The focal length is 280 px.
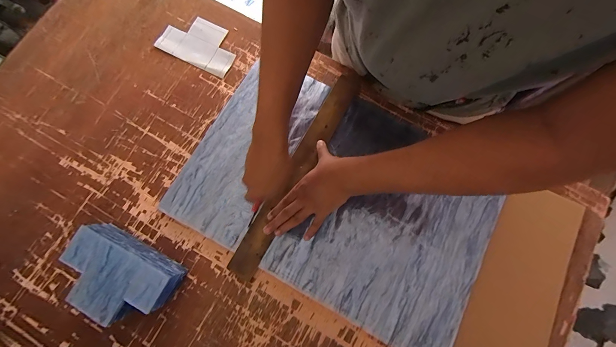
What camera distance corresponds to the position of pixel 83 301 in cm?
42.7

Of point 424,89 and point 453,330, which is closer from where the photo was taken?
point 424,89

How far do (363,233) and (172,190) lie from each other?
36.9 centimetres

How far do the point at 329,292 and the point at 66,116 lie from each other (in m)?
0.624

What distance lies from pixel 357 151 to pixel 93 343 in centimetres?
58.3

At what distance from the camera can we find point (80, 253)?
442 millimetres

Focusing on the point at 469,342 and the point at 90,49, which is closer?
the point at 469,342

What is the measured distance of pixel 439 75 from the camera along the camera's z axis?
1.071 ft

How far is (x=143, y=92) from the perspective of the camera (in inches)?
22.70

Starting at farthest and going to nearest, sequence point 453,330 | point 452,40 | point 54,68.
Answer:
point 54,68 → point 453,330 → point 452,40

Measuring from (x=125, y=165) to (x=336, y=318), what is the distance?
0.492 meters

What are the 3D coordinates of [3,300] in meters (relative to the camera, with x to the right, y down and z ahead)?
(-0.542, 0.226, 0.493)

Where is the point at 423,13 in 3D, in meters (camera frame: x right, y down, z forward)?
(0.104, -0.144, 0.250)

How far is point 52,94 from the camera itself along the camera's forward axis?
573mm

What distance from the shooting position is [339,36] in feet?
1.833

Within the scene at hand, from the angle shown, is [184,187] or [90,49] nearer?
[184,187]

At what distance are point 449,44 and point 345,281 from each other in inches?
15.50

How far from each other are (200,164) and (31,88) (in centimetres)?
40.6

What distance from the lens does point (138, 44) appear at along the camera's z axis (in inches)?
23.67

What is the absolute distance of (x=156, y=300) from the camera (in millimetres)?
428

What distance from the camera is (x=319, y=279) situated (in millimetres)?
492

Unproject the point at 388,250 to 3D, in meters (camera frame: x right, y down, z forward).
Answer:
(0.145, 0.139, 0.501)

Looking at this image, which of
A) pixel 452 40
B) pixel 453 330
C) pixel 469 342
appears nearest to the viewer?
pixel 452 40
